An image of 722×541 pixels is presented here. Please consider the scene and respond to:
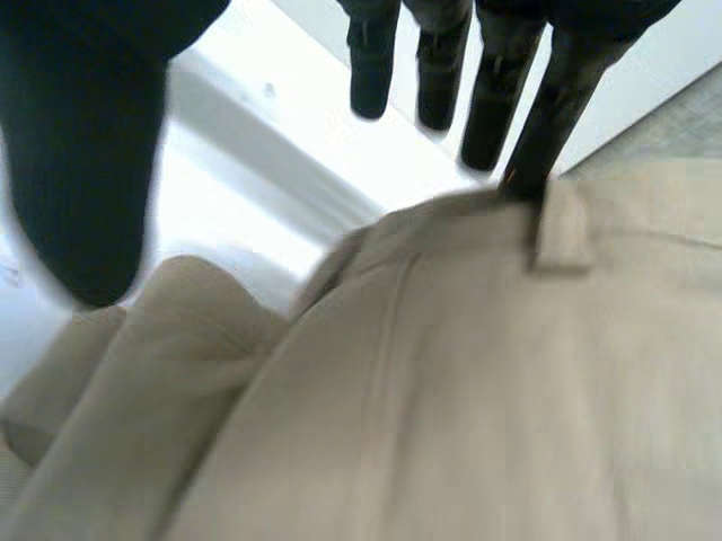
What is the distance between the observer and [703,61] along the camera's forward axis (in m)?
0.687

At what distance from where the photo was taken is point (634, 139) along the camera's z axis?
2.488 ft

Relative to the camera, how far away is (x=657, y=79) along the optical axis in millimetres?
699

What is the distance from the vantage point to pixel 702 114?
68.8 cm

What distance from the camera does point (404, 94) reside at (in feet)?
2.247

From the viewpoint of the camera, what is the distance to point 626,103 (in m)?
0.725

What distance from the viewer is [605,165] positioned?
0.781 m
